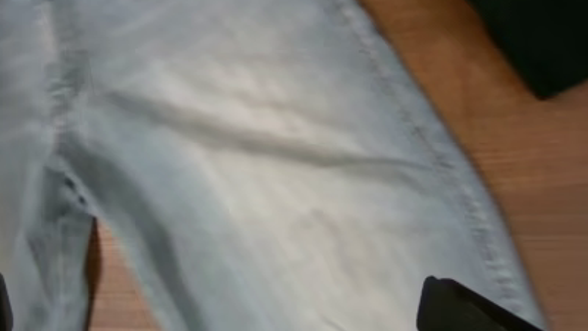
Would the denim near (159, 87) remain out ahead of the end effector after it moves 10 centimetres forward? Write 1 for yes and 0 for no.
1

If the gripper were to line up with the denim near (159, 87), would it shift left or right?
I'd say left.

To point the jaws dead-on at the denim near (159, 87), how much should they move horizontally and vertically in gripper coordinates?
Shift 5.3 centimetres to the left and 5.8 centimetres down.

